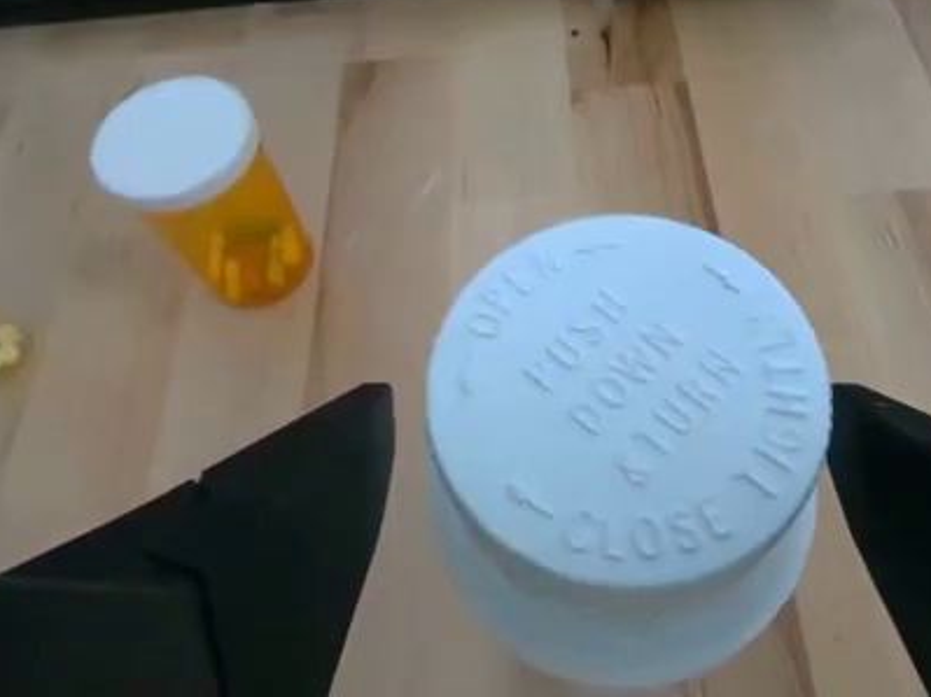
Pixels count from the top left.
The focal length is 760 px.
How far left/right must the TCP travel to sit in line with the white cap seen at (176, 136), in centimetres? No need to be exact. 11 centimetres left
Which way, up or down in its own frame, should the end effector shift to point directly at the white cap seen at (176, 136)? up
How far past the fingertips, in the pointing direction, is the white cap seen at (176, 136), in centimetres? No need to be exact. 11 centimetres
